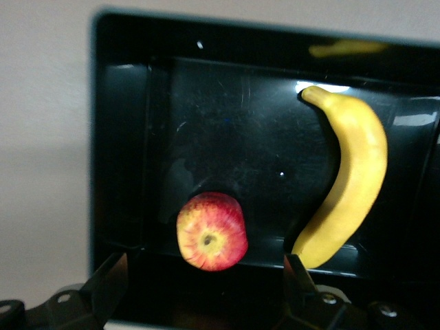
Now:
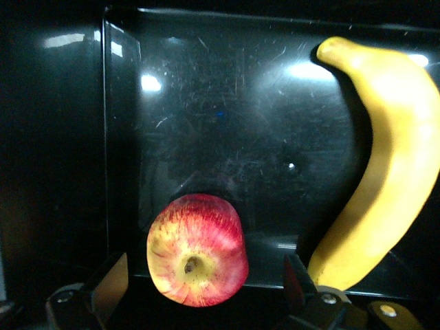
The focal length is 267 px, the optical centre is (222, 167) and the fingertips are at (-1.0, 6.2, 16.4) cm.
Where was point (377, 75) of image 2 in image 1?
[342, 113]
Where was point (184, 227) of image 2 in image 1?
[205, 213]
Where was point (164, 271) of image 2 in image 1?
[190, 243]
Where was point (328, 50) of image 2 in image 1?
[309, 93]
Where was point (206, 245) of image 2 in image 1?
[219, 226]
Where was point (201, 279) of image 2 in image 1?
[214, 250]
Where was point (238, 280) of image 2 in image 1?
[240, 251]
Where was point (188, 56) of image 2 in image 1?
[209, 92]
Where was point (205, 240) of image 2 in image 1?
[219, 222]
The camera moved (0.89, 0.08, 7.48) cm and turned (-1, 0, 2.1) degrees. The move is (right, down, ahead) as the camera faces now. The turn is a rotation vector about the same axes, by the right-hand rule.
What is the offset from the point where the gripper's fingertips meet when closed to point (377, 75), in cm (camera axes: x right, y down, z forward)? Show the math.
Same point in image 1: (342, 113)
Lens distortion: small
Without the rotation = (342, 113) rotated by (1, 0, -2.1) degrees = (340, 104)
Parallax in x = 340 - 377 = -37 px
Pixels from centre = 340 - 222 = 118 px
Depth = (focal length × move right - pixels from centre × move ahead) / parallax = (267 × 0.89 - 118 × 7.48) / (-37) = (237.63 - 882.64) / (-37) = -645.01 / (-37) = 17.4 cm
Right of the camera = (x - centre x) × depth / focal length = (377 - 222) × 17.4 / 267 = 10.1 cm
Down from the camera = (y - centre y) × depth / focal length = (75 - 167) × 17.4 / 267 = -6.0 cm
Offset = (right, down, depth) - fingertips = (10.1, -6.0, 17.4) - (-1.0, 6.2, 16.4) = (11.1, -12.2, 1.0) cm
Between the fingers? no
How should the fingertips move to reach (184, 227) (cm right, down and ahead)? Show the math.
Same point in image 1: (205, 213)
Lens distortion: small
Without the rotation = (205, 213) rotated by (1, 0, -2.1) degrees = (207, 209)
Parallax in x = 207 - 184 = 23 px
Pixels from centre = 207 - 222 = -15 px
Depth = (focal length × move right - pixels from centre × move ahead) / parallax = (267 × 0.89 - (-15) × 7.48) / 23 = (237.63 - (-112.2)) / 23 = 349.83 / 23 = 15.2 cm
Right of the camera = (x - centre x) × depth / focal length = (184 - 222) × 15.2 / 267 = -2.2 cm
Down from the camera = (y - centre y) × depth / focal length = (227 - 167) × 15.2 / 267 = 3.4 cm
Offset = (right, down, depth) - fingertips = (-2.2, 3.4, 15.2) - (-1.0, 6.2, 16.4) = (-1.2, -2.8, -1.2) cm
Between the fingers? no
